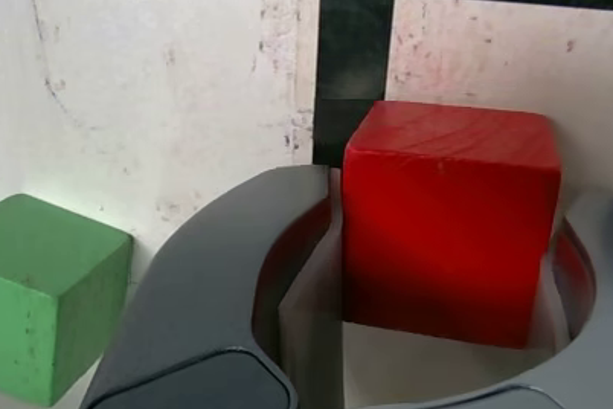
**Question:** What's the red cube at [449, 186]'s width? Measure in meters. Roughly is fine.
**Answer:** Roughly 0.04 m

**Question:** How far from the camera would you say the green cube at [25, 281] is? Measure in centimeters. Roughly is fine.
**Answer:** Roughly 15 cm

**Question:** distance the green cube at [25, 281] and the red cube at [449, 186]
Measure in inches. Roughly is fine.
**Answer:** Roughly 4 in

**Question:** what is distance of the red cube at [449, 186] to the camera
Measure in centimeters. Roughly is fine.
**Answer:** Roughly 11 cm

